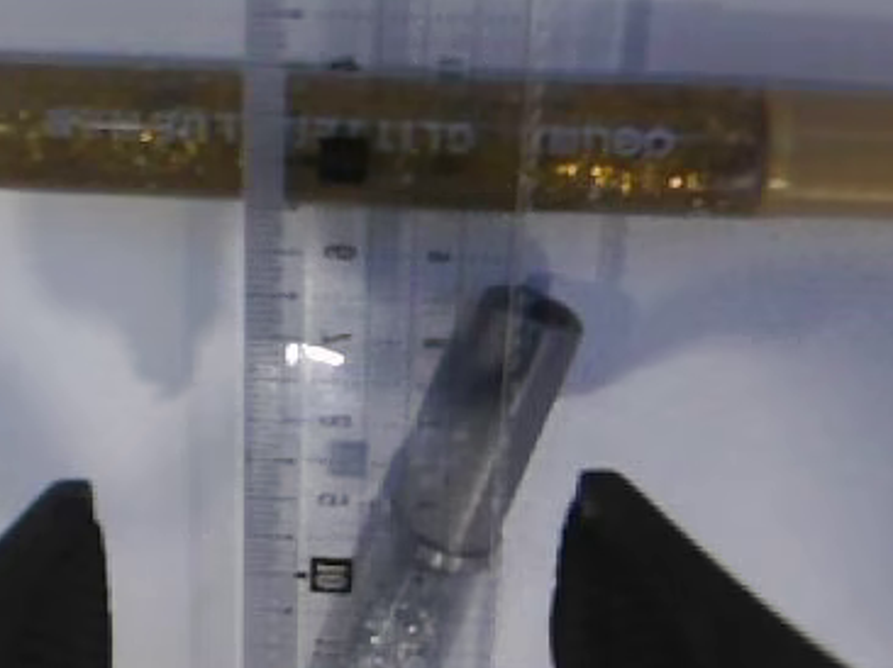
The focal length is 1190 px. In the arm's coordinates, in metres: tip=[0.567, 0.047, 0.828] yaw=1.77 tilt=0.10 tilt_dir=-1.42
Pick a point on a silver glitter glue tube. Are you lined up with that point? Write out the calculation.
Silver glitter glue tube: at (455, 476)
Where the gripper would land: (338, 417)
Gap right in the image ≈ 0.013 m
Gap up in the image ≈ -0.008 m
Image right, in the arm's axes = (cos(yaw), sin(yaw)) = (cos(1.77), sin(1.77)) = (-0.198, 0.980)
Image up, in the arm's axes = (-sin(yaw), cos(yaw)) = (-0.980, -0.198)
Move = gap right × image right + gap up × image up = 0.013 × (-0.198, 0.980) + (-0.008) × (-0.980, -0.198) = (0.005, 0.014) m
Goal = tip + move = (0.567, 0.047) + (0.005, 0.014) = (0.572, 0.061) m
Distance to move = √(0.005² + 0.014²) = 0.015 m
Lined up (within 0.02 m)? 0.015 < 0.02, so yes
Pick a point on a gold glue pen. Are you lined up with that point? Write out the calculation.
Gold glue pen: at (481, 145)
Where the gripper would land: (338, 417)
Gap right in the image ≈ 0.015 m
Gap up in the image ≈ 0.032 m
Image right, in the arm's axes = (cos(yaw), sin(yaw)) = (cos(1.77), sin(1.77)) = (-0.198, 0.980)
Image up, in the arm's axes = (-sin(yaw), cos(yaw)) = (-0.980, -0.198)
Move = gap right × image right + gap up × image up = 0.015 × (-0.198, 0.980) + 0.032 × (-0.980, -0.198) = (-0.034, 0.008) m
Goal = tip + move = (0.567, 0.047) + (-0.034, 0.008) = (0.533, 0.055) m
Distance to move = √((-0.034)² + 0.008²) = 0.035 m
Lined up (within 0.02 m)? 0.035 ≥ 0.02, so no
